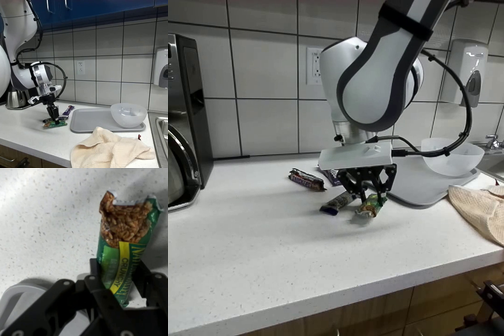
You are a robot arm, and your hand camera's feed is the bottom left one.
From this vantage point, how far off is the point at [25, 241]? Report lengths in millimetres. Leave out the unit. 205
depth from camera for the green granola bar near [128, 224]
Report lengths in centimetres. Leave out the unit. 12
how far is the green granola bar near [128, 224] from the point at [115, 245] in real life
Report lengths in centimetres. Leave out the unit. 2
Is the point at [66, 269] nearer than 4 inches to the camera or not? no
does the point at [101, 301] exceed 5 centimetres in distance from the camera yes
